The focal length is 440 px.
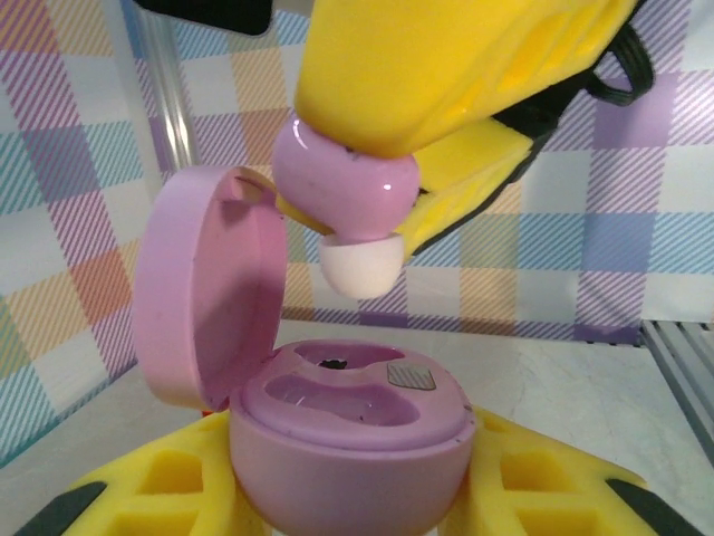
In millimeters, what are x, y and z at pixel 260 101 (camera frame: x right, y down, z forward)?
(-145, -271, 703)

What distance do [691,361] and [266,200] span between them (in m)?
0.66

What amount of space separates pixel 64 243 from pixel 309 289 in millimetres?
390

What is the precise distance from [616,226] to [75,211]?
74.9cm

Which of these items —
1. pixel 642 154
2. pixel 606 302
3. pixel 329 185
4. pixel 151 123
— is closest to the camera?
pixel 329 185

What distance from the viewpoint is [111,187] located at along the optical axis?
0.64m

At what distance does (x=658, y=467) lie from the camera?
0.40 meters

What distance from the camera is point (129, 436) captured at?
507 mm

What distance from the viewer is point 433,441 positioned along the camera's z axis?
59 mm

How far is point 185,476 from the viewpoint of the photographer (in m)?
0.07

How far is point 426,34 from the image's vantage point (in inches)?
1.87

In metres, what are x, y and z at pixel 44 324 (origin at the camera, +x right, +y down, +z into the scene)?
(-0.388, 0.070, 0.549)

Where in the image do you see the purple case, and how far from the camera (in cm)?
[346,447], 5.4 cm

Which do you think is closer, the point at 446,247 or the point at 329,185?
the point at 329,185

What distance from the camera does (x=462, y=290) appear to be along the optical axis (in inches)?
28.23

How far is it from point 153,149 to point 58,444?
461mm

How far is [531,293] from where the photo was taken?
0.68 meters

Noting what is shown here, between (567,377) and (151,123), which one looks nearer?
(567,377)
